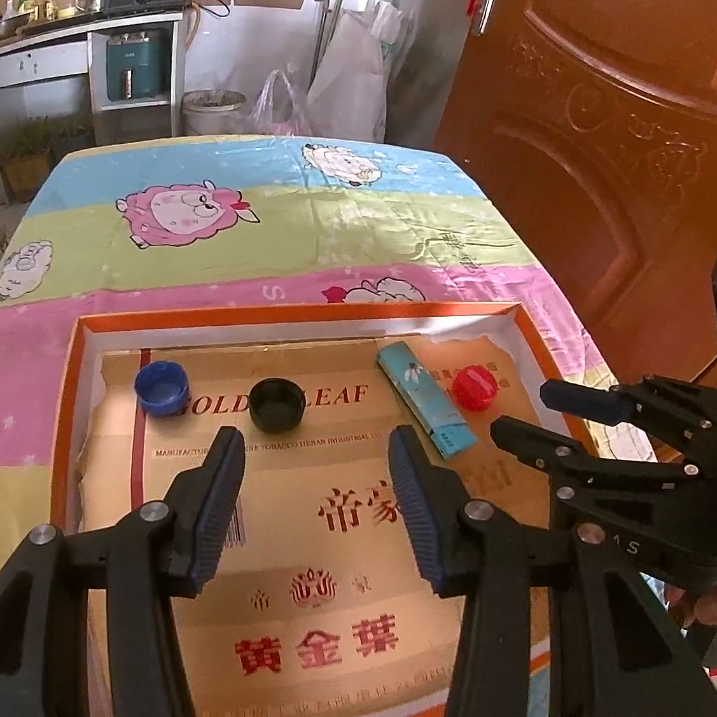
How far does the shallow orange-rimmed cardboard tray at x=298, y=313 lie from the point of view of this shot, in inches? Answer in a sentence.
Along the camera's viewing axis, the shallow orange-rimmed cardboard tray at x=298, y=313 is 9.1 in out.

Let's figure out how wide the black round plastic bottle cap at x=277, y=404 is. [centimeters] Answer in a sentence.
Measured across, the black round plastic bottle cap at x=277, y=404 comes to 3.1 cm.

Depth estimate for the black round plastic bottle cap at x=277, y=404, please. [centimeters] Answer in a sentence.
From the lens, the black round plastic bottle cap at x=277, y=404 is about 20.8 cm away.

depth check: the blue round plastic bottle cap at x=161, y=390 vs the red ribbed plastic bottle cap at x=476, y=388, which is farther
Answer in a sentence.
From the camera's viewpoint, the farther of the blue round plastic bottle cap at x=161, y=390 and the red ribbed plastic bottle cap at x=476, y=388 is the red ribbed plastic bottle cap.

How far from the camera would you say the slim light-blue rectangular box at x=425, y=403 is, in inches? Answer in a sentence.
Relative to the camera, the slim light-blue rectangular box at x=425, y=403 sits at a depth of 8.7 in.

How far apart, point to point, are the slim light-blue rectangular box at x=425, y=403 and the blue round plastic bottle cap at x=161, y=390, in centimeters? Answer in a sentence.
The straight-line distance between the slim light-blue rectangular box at x=425, y=403 and the blue round plastic bottle cap at x=161, y=390 is 15.0 cm.

